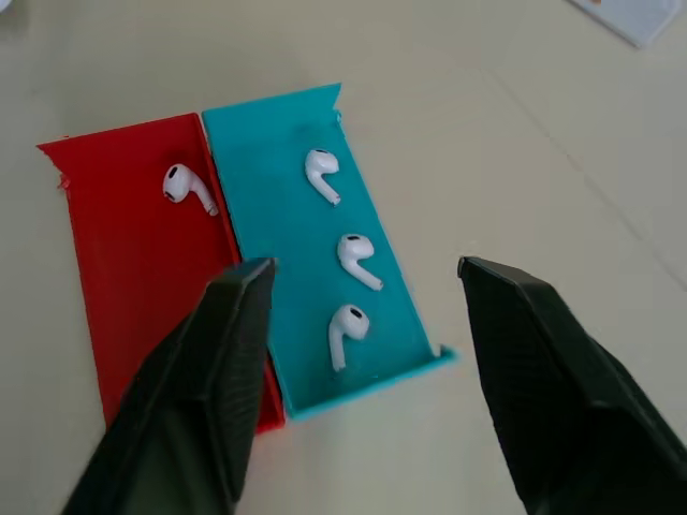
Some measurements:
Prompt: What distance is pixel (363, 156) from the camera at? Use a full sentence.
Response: The distance between the lens and pixel (363, 156) is 9.9 inches.

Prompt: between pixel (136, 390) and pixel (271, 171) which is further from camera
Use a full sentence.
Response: Comparing pixel (136, 390) with pixel (271, 171), the object at greater depth is pixel (271, 171).

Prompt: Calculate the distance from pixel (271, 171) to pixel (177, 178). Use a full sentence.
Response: From pixel (271, 171) to pixel (177, 178) it is 2.0 inches.

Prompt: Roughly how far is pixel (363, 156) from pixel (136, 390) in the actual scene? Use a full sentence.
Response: As the crow flies, pixel (363, 156) to pixel (136, 390) is 8.3 inches.

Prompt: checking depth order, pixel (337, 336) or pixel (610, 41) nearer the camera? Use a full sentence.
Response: Measured from the camera, the closer of pixel (337, 336) and pixel (610, 41) is pixel (337, 336).

